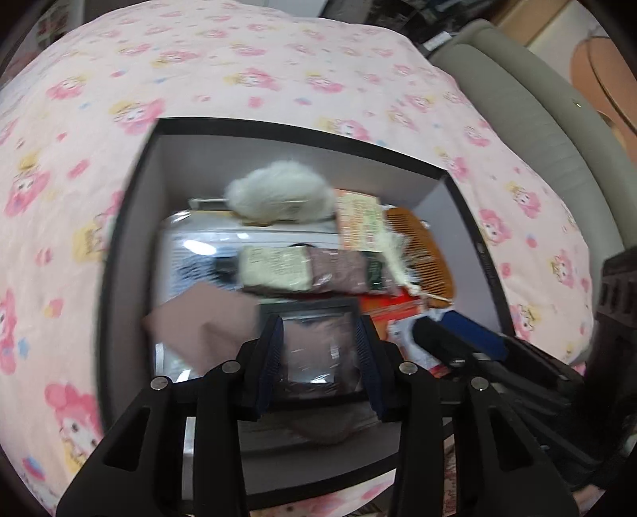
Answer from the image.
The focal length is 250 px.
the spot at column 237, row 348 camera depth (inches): 5.3
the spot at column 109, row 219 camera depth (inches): 6.9
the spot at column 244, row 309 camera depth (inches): 5.8
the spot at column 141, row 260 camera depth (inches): 5.3
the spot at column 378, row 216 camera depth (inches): 9.8
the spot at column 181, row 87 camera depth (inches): 10.8
